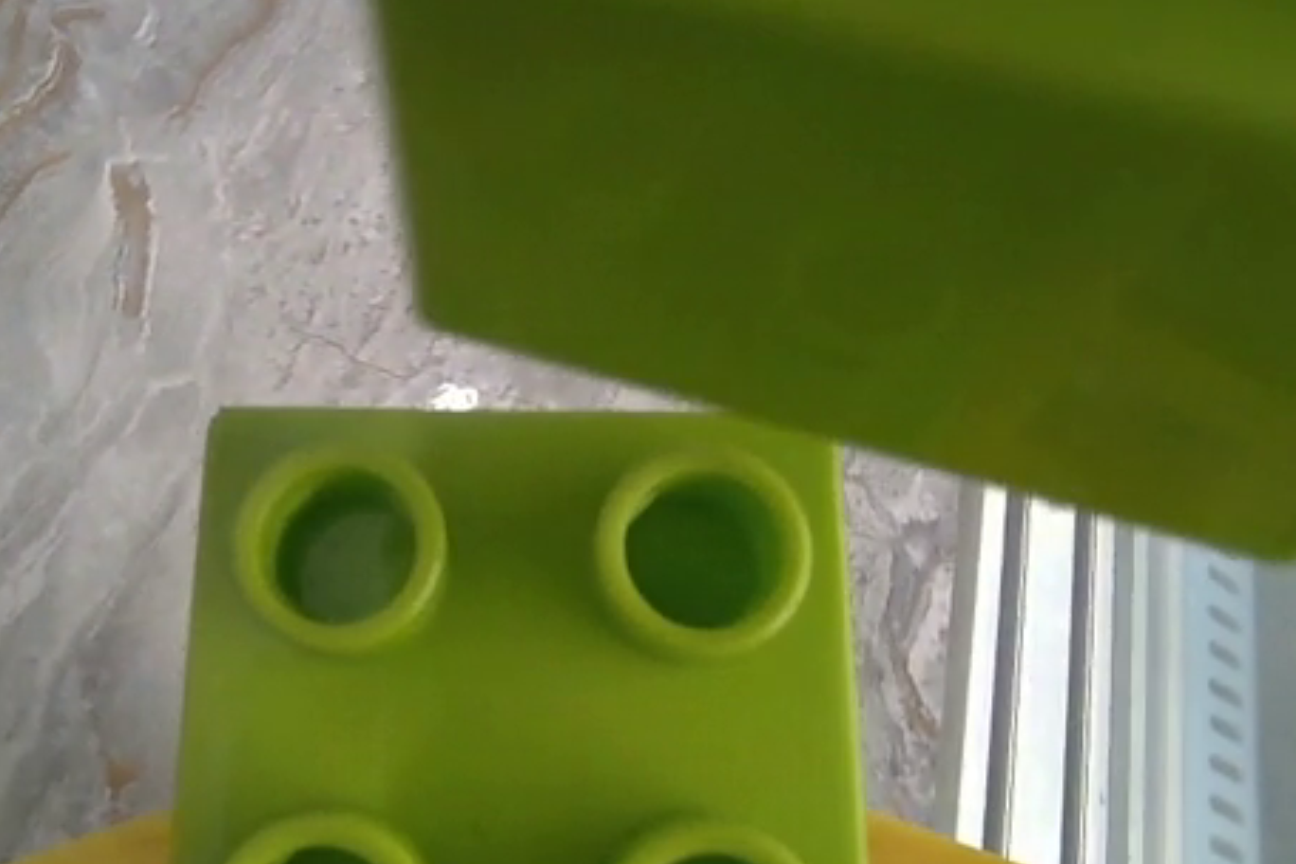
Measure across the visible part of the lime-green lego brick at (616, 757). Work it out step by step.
Physical size ≈ 3.2 cm
Opposite edges: (180, 757), (856, 757)
Apparent size = 856 − 180 = 676 px
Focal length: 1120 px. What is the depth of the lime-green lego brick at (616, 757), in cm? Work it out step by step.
Distance from the camera = focal length × physical size / apparent size = 1120 × 3.2 / 676 = 5.3 cm
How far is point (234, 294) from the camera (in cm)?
17.5
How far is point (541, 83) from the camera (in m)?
0.030
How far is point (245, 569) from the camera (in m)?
0.052
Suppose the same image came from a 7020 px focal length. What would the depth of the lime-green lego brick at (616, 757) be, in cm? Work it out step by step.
Distance from the camera = focal length × physical size / apparent size = 7020 × 3.2 / 676 = 33.2 cm
